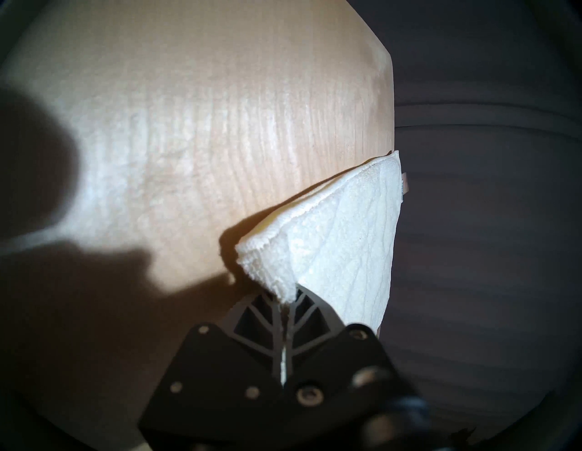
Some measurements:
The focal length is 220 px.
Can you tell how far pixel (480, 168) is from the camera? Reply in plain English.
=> Looking through the camera, pixel (480, 168) is about 675mm away.
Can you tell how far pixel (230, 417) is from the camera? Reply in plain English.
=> Looking through the camera, pixel (230, 417) is about 45mm away.
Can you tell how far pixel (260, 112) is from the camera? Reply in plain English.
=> Looking through the camera, pixel (260, 112) is about 98mm away.
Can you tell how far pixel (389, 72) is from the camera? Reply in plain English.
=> Looking through the camera, pixel (389, 72) is about 294mm away.
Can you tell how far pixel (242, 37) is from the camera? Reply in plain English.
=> Looking through the camera, pixel (242, 37) is about 83mm away.
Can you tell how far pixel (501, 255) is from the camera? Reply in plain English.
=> Looking through the camera, pixel (501, 255) is about 695mm away.
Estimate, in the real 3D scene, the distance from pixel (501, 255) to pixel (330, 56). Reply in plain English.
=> The distance from pixel (501, 255) to pixel (330, 56) is 980mm.
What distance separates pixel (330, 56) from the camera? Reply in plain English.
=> The camera depth at pixel (330, 56) is 145mm.
